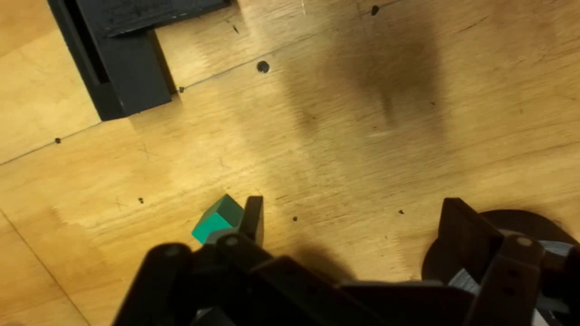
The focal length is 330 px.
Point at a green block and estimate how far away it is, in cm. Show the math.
Pixel: (222, 216)
Opposite edges: (199, 241), (237, 203)
Span in pixels = √((237 - 199)² + (241 - 203)²) = 54 px
True span ≈ 4.5 cm
Depth = focal length × true span / span in pixels = 330 × 4.5 / 54 = 27.5 cm
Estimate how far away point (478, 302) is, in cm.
7.7
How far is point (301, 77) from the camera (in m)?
0.256
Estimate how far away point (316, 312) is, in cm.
7.6
